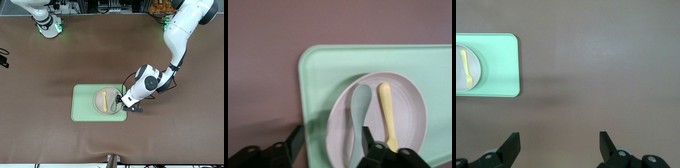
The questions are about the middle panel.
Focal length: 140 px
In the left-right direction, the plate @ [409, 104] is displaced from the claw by 0.14 metres to the right.
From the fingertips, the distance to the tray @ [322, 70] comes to 0.10 metres.
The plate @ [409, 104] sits 0.26 metres from the camera.
